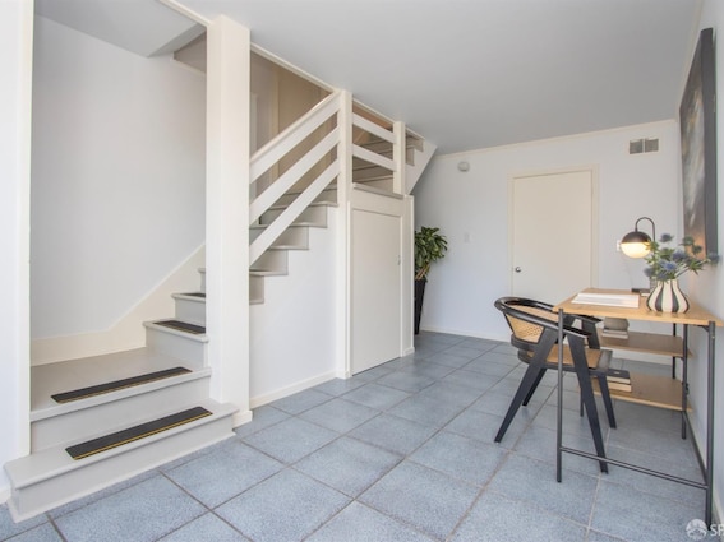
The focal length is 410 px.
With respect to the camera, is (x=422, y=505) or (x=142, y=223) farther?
(x=142, y=223)

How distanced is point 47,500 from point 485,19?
3.19 meters

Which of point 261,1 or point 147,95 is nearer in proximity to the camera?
point 261,1

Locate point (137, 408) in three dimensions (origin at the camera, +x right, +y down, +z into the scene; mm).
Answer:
(-1218, 748, 2207)

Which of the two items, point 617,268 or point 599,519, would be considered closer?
point 599,519

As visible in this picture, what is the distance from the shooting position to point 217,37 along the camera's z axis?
241cm

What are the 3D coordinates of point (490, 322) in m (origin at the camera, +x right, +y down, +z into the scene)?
(1.61, 0.64, 5.04)

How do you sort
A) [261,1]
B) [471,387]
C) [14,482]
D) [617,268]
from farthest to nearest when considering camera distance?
[617,268] > [471,387] > [261,1] > [14,482]

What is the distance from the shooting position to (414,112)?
3844mm

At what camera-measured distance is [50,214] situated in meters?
2.72

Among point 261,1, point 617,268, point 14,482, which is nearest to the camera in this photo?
point 14,482

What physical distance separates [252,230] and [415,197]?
286cm

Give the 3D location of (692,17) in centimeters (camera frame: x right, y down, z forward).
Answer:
(185, -142, 225)

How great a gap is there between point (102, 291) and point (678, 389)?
385cm

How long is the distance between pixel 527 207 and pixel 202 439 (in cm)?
419

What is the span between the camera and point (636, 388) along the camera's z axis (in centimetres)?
239

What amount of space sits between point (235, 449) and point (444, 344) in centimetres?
305

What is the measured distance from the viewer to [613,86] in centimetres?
320

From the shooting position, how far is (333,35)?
2529 mm

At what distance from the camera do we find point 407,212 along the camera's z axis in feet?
13.9

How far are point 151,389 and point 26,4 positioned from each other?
1.89 metres

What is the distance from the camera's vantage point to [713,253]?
168 cm

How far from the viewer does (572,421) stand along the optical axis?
259cm
